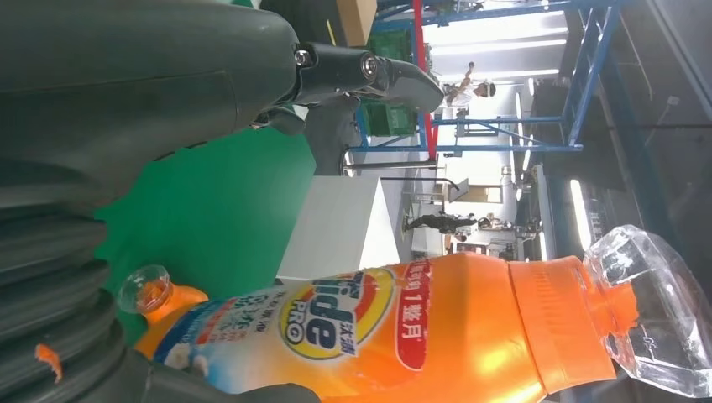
Question: How far is point (234, 140) from me, looking through this camera (centimeters)?
Answer: around 65.4 centimetres

